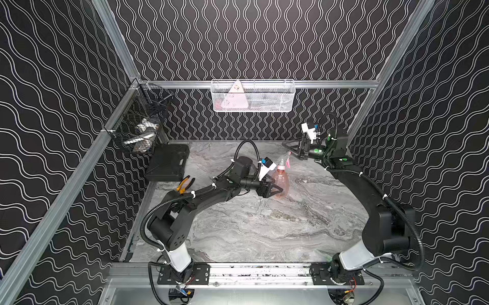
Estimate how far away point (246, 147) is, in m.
1.21
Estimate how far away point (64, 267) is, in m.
0.57
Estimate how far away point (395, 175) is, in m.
0.84
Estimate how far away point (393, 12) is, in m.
0.74
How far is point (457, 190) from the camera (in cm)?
58.4
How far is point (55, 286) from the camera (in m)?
0.54
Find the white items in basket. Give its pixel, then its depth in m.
(146, 131), 0.885 m
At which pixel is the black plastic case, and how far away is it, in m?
(168, 162), 1.058 m
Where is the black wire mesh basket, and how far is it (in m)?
(137, 128), 0.859 m
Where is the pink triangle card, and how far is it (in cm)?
(235, 97), 91.6 cm
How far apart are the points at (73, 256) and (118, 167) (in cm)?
34.6
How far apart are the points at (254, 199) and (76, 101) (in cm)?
79.0
